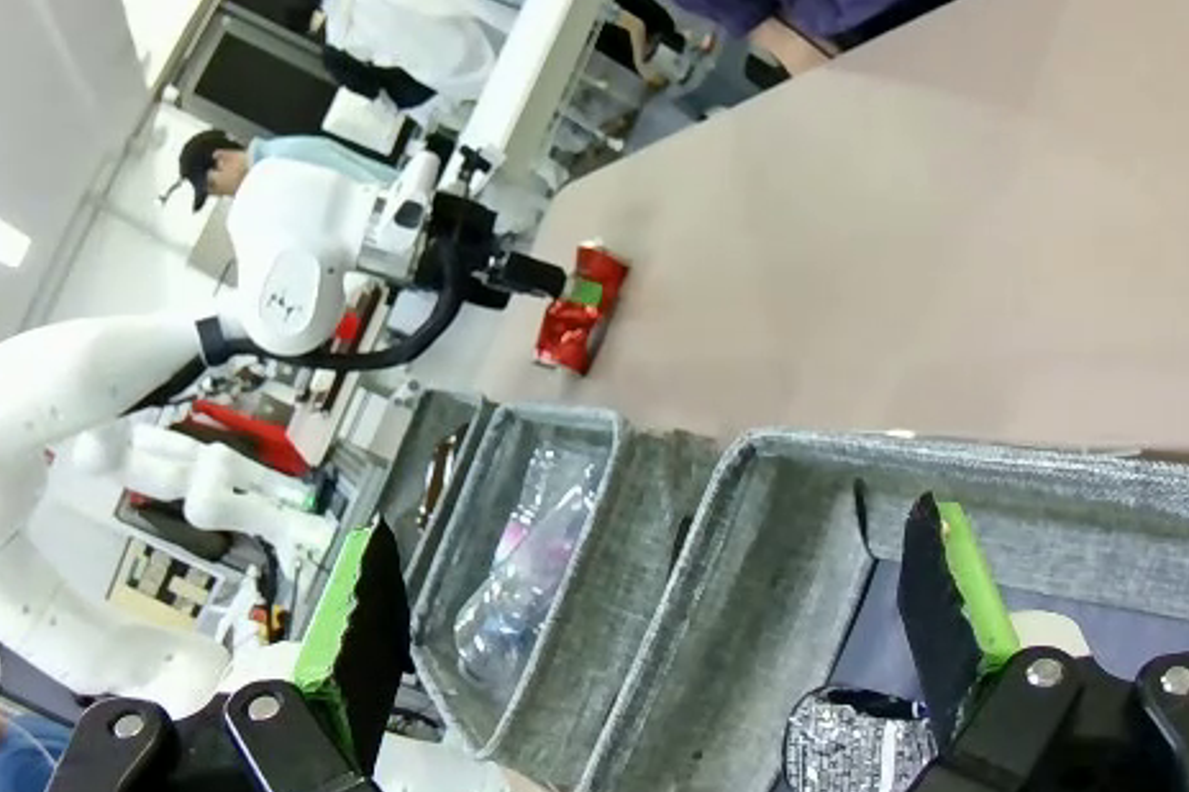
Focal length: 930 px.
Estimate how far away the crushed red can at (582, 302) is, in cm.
86.4
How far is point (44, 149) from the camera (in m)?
4.405
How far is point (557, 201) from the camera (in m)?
1.216
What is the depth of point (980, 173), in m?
0.437
